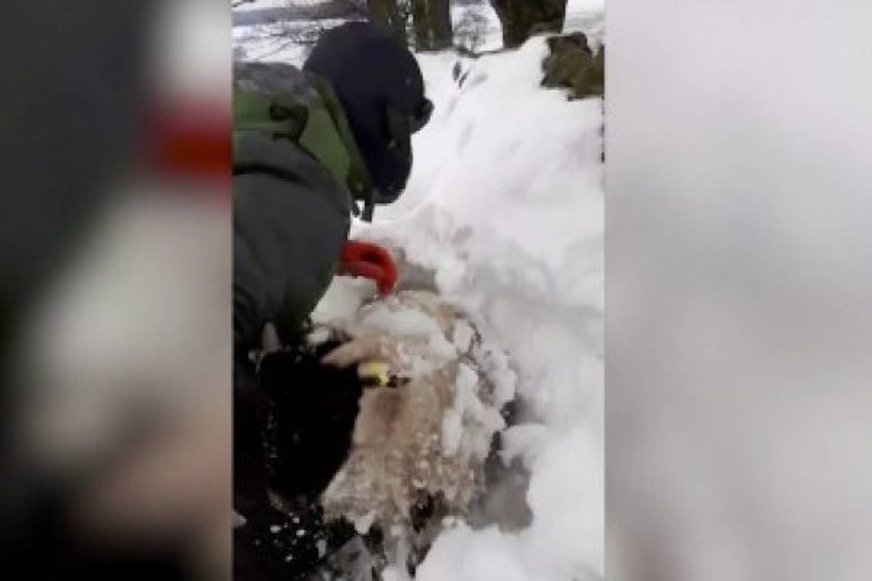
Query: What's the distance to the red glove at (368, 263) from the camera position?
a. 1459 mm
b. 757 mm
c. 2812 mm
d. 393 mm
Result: c
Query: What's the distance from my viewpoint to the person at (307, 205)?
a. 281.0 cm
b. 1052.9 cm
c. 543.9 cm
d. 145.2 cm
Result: a
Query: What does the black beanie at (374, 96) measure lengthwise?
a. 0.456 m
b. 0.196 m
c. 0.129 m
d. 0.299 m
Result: d
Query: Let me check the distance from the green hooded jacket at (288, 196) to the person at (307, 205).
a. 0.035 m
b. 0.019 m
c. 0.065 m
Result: a
